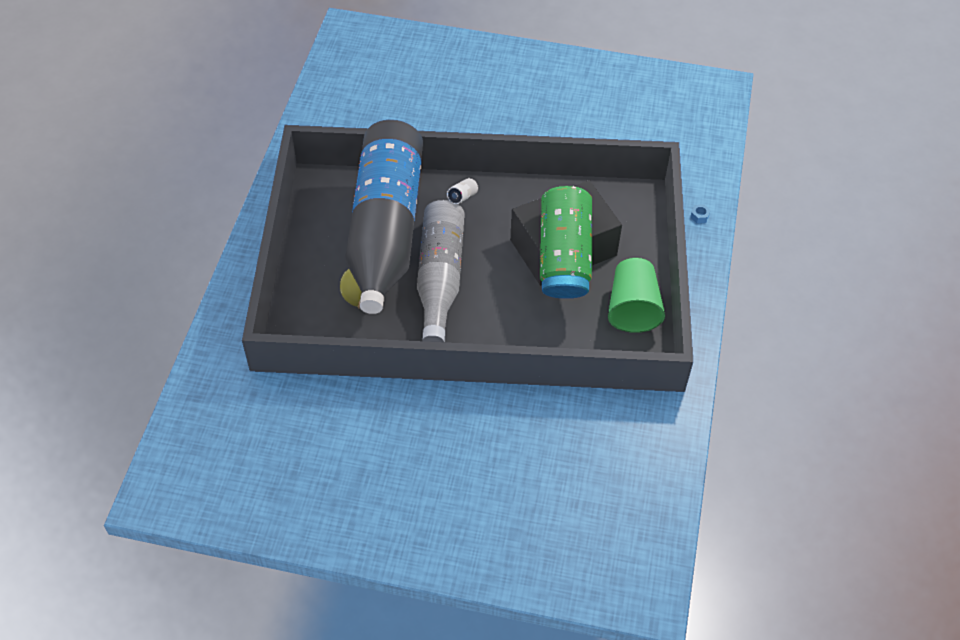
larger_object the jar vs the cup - the jar
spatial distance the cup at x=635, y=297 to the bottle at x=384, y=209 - 0.4m
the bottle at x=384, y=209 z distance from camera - 1.7m
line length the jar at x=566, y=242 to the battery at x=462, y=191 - 0.2m
